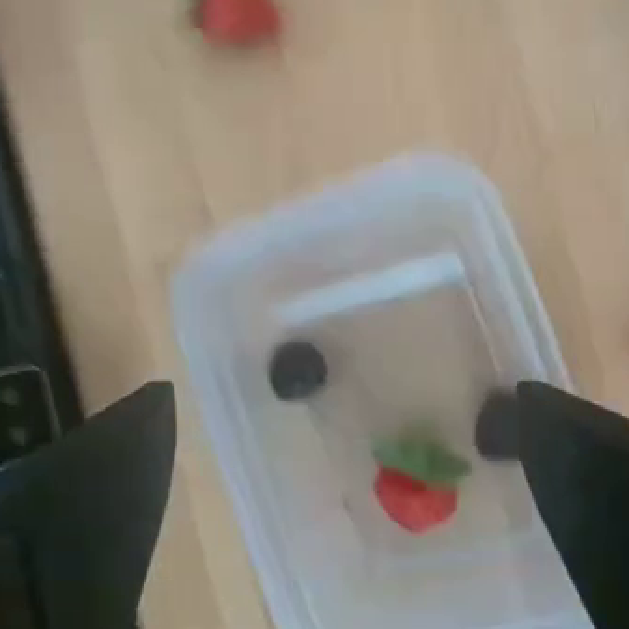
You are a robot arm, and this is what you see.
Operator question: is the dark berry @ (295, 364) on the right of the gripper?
nope

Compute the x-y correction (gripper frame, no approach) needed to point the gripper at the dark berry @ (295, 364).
left 0.012 metres, then down 0.051 metres

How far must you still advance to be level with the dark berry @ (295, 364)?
approximately 0.135 metres

